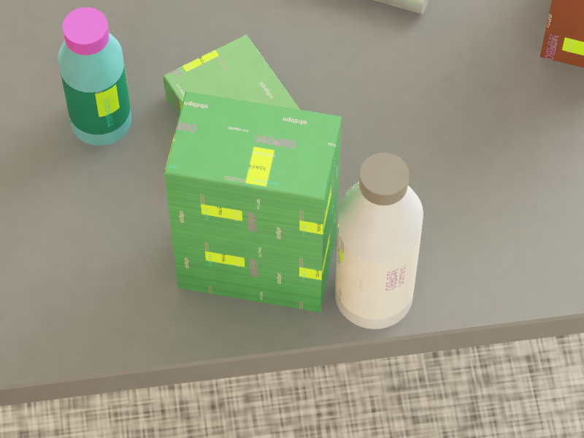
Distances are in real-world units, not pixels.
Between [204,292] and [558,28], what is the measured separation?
318 millimetres

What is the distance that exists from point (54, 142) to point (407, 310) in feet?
0.93

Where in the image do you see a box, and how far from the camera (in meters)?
(253,200), 1.131 meters

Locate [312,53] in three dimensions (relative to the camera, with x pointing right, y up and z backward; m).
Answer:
(0.015, 0.122, -1.353)

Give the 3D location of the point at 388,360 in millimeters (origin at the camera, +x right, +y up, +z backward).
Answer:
(104, -152, -1970)

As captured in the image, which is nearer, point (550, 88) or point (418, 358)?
point (550, 88)

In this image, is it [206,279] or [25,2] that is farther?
[25,2]

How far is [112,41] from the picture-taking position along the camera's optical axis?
1.24m

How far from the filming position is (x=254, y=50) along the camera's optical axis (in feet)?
4.33

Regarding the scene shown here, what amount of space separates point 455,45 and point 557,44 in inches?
3.00

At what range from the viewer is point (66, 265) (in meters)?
1.27

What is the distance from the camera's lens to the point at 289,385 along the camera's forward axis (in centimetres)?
195.7

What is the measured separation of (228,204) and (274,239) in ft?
0.15

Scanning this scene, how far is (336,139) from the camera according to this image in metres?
1.14

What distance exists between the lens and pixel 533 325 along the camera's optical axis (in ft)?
4.11

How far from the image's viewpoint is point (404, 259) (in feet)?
3.83

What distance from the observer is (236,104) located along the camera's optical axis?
114.6cm
